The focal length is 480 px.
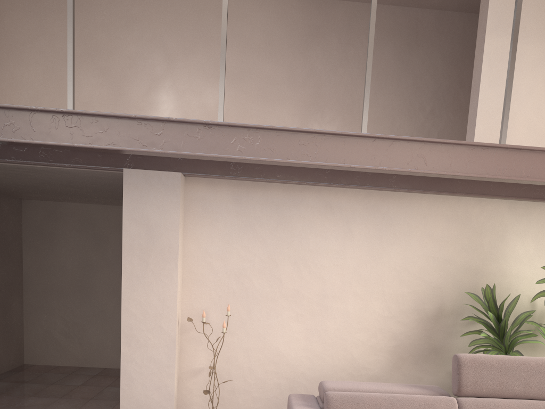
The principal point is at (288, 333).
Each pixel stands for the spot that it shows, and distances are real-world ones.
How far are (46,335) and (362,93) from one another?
4735 mm

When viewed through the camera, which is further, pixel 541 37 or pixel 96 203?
pixel 96 203

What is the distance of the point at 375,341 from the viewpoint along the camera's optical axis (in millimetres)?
3829

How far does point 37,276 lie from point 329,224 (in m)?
4.09

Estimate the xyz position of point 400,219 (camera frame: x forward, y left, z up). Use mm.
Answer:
(3705, -857, 874)

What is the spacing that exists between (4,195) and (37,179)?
1.68 m

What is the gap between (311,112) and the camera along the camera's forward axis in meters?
5.29

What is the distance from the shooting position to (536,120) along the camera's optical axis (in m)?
3.75

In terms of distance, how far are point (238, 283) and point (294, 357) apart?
0.72 m

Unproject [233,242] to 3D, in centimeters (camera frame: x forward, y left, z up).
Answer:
(366, 42, 69)

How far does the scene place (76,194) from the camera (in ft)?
16.5

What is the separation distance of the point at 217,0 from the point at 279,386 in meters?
4.18

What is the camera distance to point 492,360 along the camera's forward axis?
2963mm

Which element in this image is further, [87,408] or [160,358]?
[87,408]

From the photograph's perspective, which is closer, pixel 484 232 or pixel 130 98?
pixel 484 232

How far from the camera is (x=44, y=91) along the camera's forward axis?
5.11 m

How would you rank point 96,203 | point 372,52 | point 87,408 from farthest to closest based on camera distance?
1. point 96,203
2. point 87,408
3. point 372,52

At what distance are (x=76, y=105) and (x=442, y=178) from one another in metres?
3.94

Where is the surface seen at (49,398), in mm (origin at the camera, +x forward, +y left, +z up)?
(4731, 2350, -633)

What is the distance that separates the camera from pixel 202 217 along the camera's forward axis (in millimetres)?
3619

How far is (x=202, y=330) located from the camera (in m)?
3.74

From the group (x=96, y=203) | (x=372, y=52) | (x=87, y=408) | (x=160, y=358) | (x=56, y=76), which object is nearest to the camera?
(x=372, y=52)

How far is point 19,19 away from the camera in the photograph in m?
5.00
